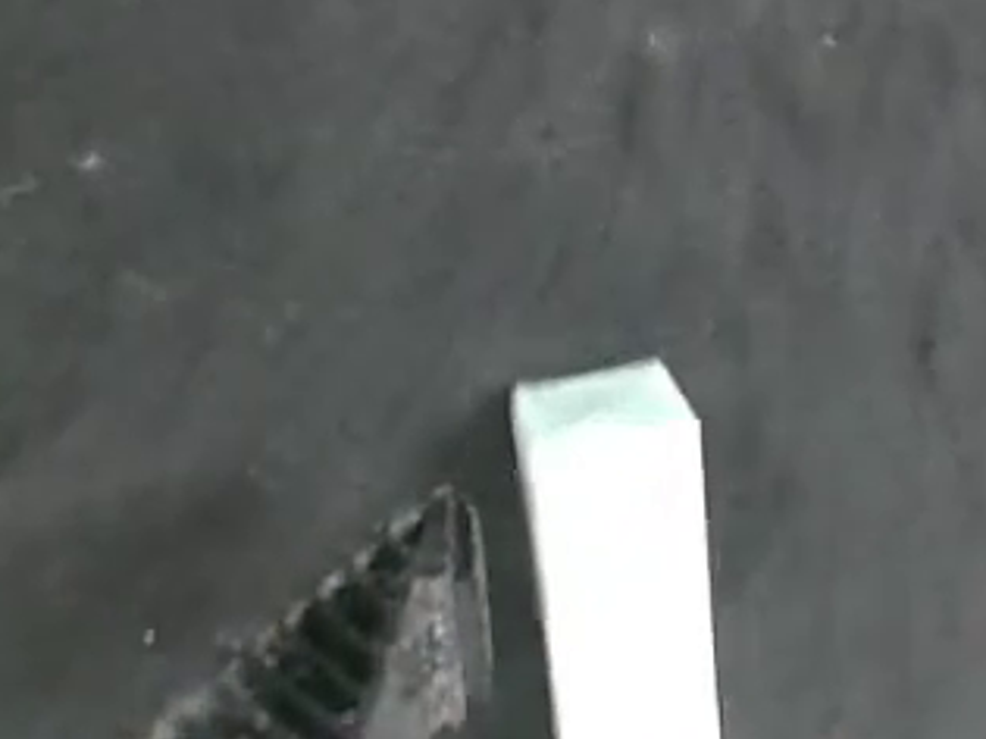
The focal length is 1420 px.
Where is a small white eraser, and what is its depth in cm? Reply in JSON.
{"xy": [605, 439], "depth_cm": 13.6}
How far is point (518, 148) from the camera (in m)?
0.138
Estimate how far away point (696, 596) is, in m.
0.147
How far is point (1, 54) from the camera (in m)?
0.122
